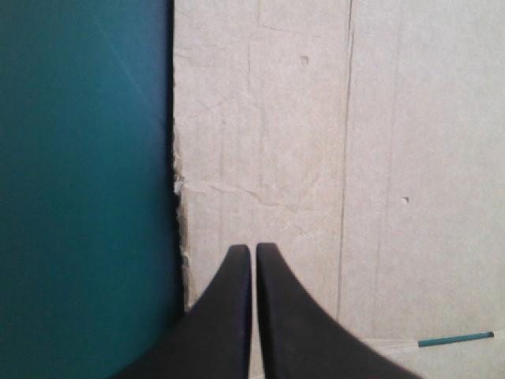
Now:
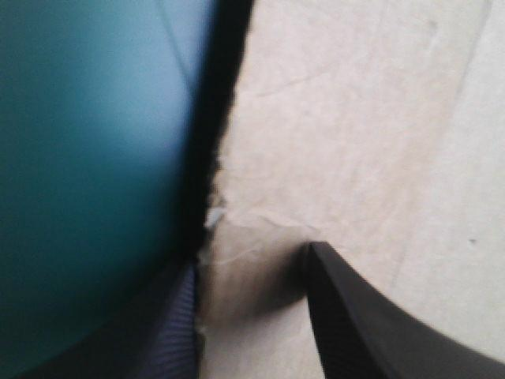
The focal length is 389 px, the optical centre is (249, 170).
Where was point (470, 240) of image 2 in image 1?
[405, 198]
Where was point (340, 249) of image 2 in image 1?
[277, 206]
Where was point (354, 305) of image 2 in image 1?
on the gripper
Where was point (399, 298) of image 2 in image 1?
[350, 245]
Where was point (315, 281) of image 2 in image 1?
on the gripper
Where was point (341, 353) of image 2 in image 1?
on the gripper
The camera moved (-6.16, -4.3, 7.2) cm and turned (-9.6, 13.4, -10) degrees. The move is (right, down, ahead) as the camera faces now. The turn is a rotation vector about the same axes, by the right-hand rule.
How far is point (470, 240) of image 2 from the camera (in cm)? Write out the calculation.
In image 1: (405, 198)
Lens distortion: small
With the camera's turn undone = (405, 198) rotated by (9.6, -13.4, 10) degrees = (306, 150)
Shift in x = 306 - 470 = -164 px
Pixels from centre = 306 - 249 = 57 px
Depth = (focal length * move right - pixels from centre * move ahead) / shift = (389 * (-6.16) - 57 * 7.2) / (-164) = (-2396.24 - 410.4) / (-164) = -2806.64 / (-164) = 17.1 cm
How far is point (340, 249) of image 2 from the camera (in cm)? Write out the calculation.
In image 1: (277, 206)
Lens distortion: small
With the camera's turn undone = (277, 206) rotated by (9.6, -13.4, 10) degrees = (185, 137)
Shift in x = 185 - 340 = -155 px
Pixels from centre = 185 - 249 = -64 px
Depth = (focal length * move right - pixels from centre * move ahead) / shift = (389 * (-6.16) - (-64) * 7.2) / (-155) = (-2396.24 - (-460.8)) / (-155) = -1935.44 / (-155) = 12.5 cm
